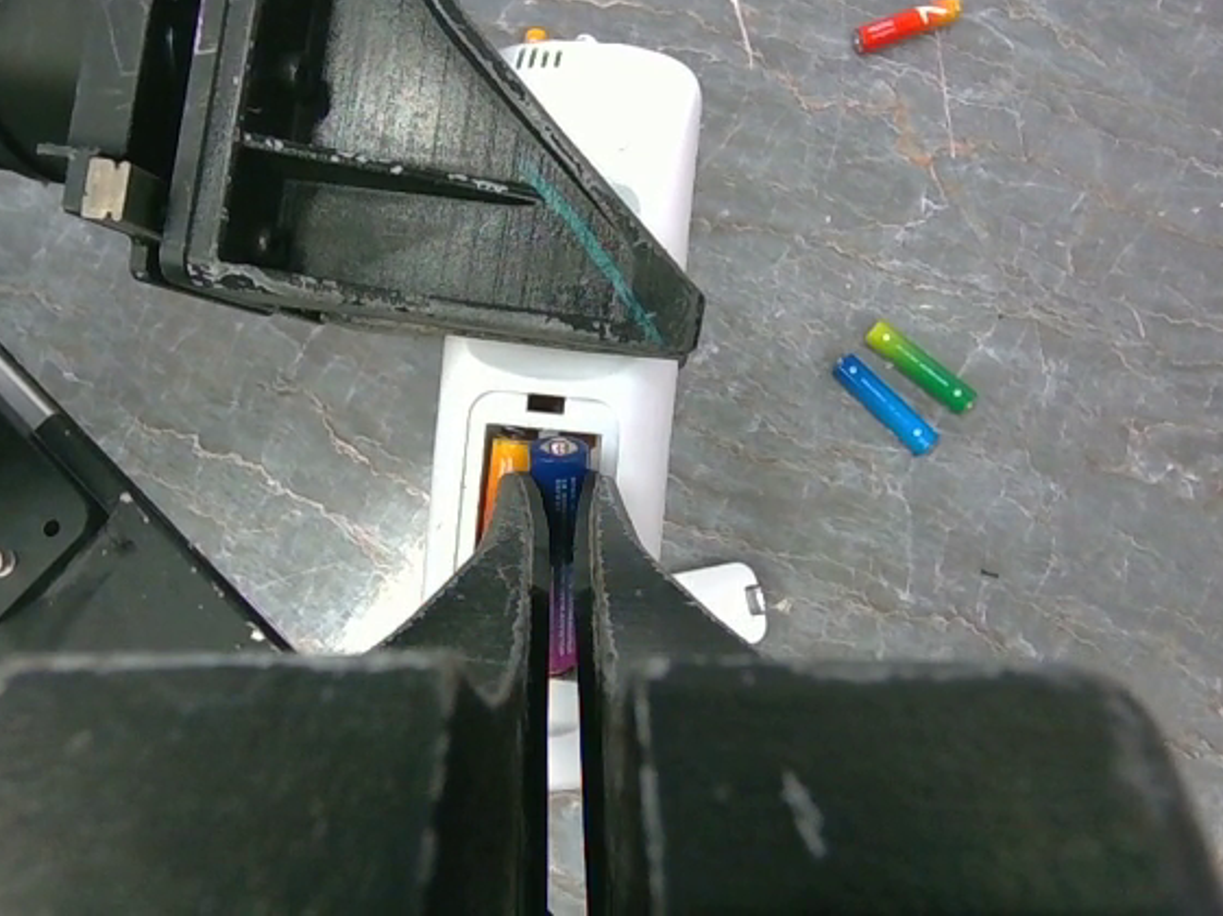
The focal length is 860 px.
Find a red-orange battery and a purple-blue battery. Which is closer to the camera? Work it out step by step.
Red-orange battery: at (931, 16), depth ~ 34.4 cm
Purple-blue battery: at (864, 382), depth ~ 30.2 cm
Depths: 30.2 < 34.4
Closer to the camera: purple-blue battery
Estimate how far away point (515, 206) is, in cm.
14.6
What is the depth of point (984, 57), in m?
0.35
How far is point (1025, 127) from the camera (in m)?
0.34
